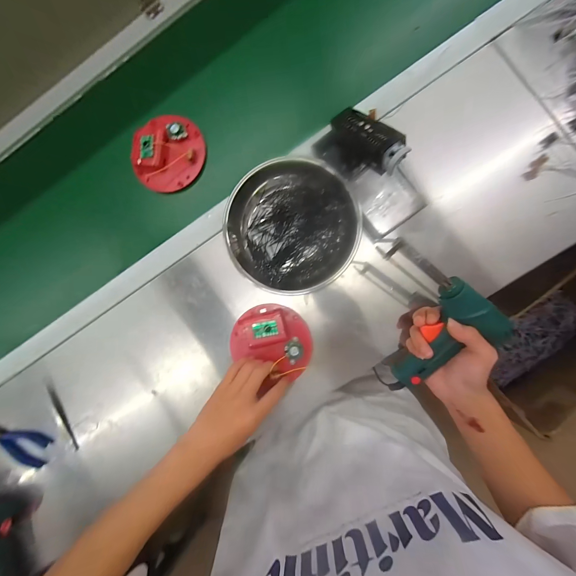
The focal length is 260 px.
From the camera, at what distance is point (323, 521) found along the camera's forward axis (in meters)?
0.260

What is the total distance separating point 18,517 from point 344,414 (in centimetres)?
56.2

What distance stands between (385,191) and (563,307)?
3.161 feet

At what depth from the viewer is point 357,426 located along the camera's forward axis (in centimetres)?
37.2

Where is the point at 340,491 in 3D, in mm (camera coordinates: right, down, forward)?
(60, 232, 291)

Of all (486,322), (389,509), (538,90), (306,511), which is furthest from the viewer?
(486,322)

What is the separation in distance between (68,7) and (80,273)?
3.147 feet

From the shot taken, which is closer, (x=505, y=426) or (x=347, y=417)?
(x=505, y=426)

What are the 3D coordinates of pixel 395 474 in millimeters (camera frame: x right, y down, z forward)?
(118, 205, 281)

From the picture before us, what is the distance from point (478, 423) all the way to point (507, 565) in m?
0.158

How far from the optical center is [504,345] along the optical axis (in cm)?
89.0

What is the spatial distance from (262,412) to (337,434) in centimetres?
12.6

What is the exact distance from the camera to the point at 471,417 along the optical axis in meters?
0.316

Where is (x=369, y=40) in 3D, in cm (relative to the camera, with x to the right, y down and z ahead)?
(25.1, -76.2, 78.6)

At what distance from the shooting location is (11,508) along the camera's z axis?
16.36 inches

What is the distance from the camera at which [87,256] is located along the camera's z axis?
3.727ft

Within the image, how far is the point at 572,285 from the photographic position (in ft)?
2.730

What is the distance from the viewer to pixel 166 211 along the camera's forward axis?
1118 mm

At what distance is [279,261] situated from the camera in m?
0.391

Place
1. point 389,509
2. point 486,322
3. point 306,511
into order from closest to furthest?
point 389,509, point 306,511, point 486,322

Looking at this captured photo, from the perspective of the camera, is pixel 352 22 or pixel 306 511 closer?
pixel 306 511

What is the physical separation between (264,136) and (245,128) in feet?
0.258

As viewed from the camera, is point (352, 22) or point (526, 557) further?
point (352, 22)
